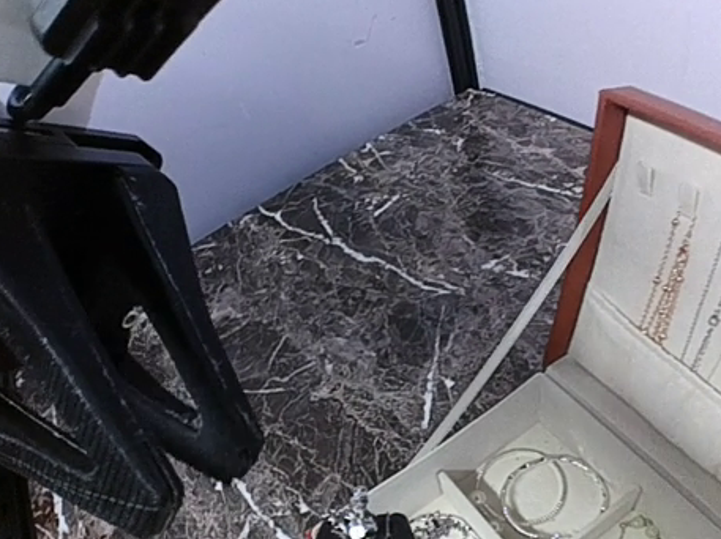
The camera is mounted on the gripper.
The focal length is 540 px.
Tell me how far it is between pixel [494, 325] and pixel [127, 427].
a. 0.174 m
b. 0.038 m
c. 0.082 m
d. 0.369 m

d

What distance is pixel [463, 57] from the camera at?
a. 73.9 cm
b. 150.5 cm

a

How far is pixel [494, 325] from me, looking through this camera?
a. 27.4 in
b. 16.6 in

b

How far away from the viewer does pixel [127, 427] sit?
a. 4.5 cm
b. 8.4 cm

b

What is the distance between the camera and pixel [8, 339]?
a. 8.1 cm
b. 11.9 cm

a

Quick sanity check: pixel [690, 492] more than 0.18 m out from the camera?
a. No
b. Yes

b

